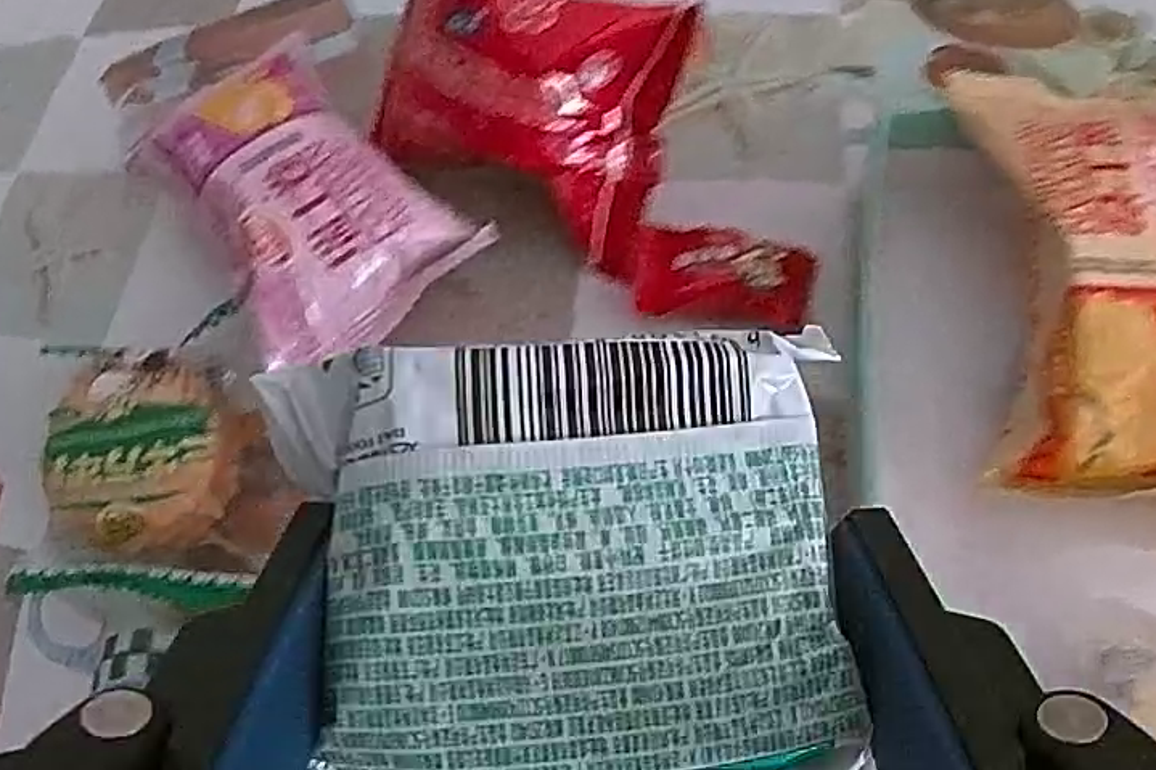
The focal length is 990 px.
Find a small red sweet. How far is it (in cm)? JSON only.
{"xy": [716, 270], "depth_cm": 22.7}
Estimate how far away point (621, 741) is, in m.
0.09
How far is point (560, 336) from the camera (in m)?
0.24
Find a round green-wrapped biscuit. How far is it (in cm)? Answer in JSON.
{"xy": [129, 463], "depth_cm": 21.2}
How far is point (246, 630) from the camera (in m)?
0.09
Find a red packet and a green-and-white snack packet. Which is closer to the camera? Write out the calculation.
Red packet: at (534, 79), depth ≈ 21.9 cm
Green-and-white snack packet: at (581, 576), depth ≈ 9.8 cm
Comparison: 9.8 < 21.9
Answer: green-and-white snack packet
